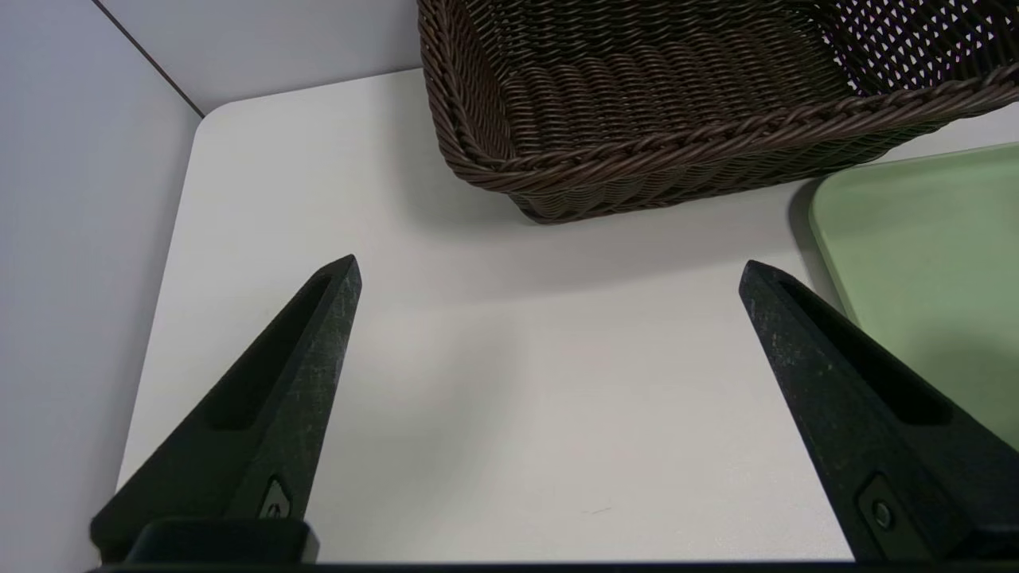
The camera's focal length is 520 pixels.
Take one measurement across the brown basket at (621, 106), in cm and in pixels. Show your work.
Actual size ≈ 25.2 cm
Opposite edges: (432, 111), (985, 111)
Size in the image = 985 − 432 = 553 px
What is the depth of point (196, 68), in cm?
39.7
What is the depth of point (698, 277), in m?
0.31
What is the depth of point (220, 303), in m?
0.34
